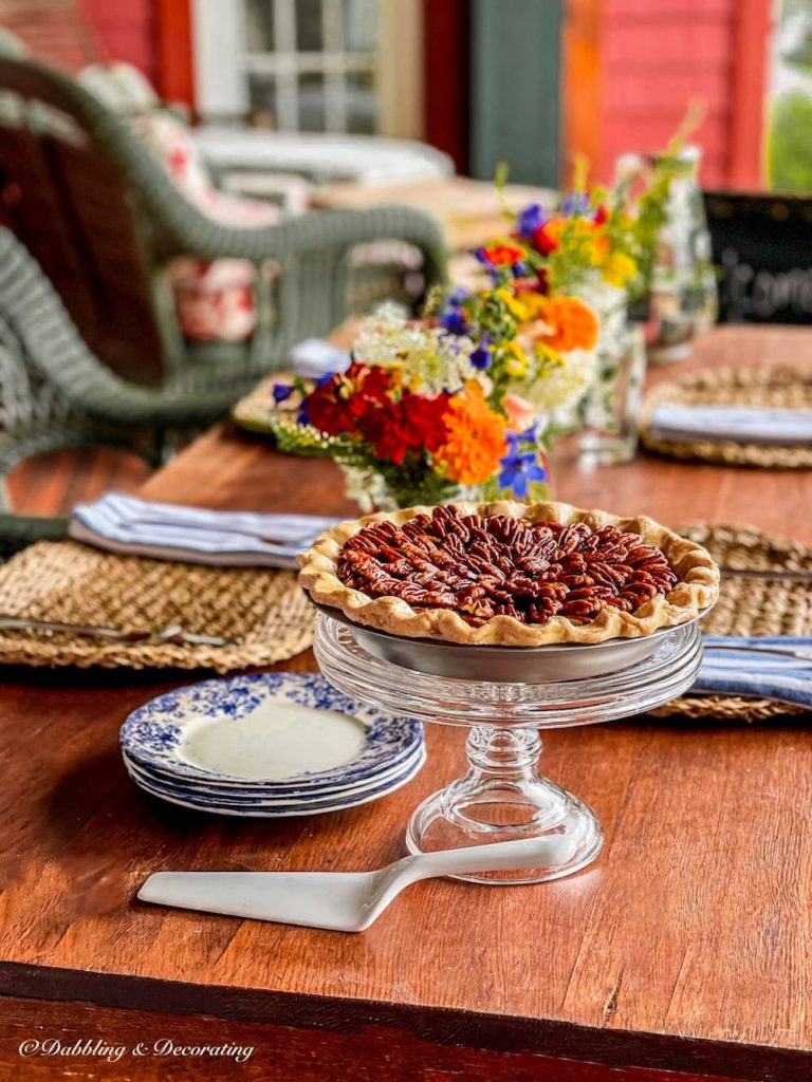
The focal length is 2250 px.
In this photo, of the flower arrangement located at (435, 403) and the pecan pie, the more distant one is the flower arrangement.
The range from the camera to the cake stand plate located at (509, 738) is 4.6ft.
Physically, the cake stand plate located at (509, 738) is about 0.7ft in length.
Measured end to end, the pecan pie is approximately 0.8ft.
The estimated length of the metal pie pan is 0.7ft.
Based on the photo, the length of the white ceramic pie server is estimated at 0.8ft.
